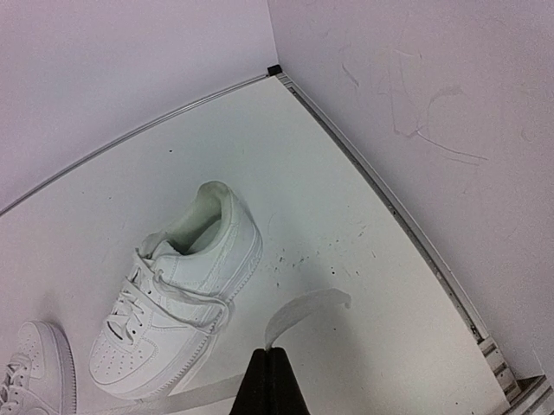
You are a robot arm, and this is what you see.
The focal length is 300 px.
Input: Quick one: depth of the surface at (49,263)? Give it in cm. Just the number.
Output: 43.6
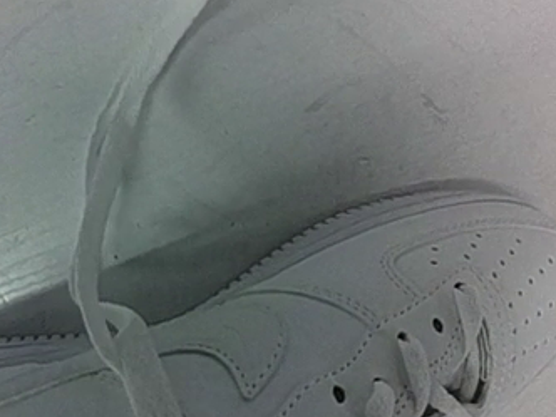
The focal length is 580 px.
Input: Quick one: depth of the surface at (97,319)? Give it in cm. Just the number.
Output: 18.3
